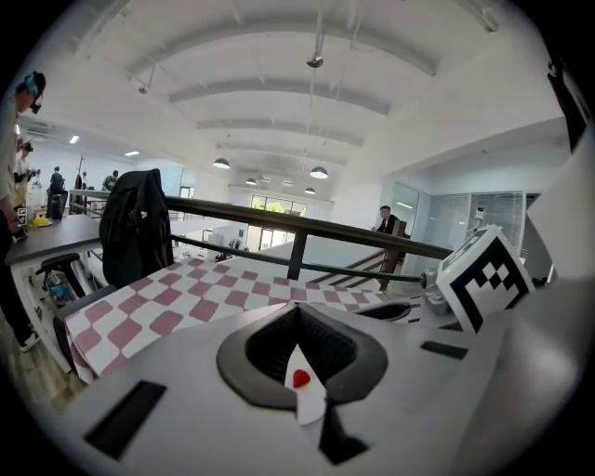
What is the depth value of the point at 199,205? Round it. Close to 61 cm.
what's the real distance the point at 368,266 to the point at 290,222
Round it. Estimated: 197 cm.
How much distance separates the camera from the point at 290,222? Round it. Roughly 63 cm from the viewpoint.
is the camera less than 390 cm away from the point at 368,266 Yes
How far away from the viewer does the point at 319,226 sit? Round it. The depth is 63 cm.
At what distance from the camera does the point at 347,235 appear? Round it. The depth is 64 cm.
